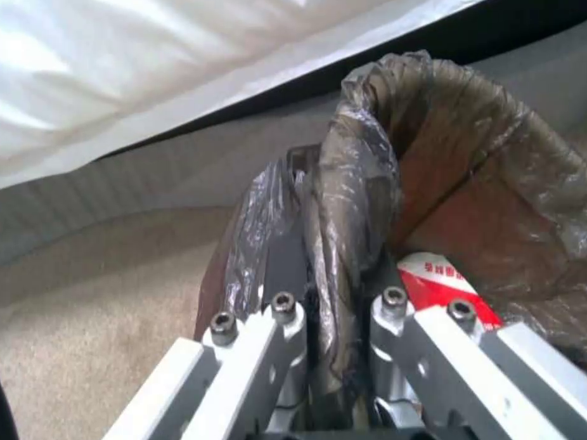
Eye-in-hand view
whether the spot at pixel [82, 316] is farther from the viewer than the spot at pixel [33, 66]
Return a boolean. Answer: true
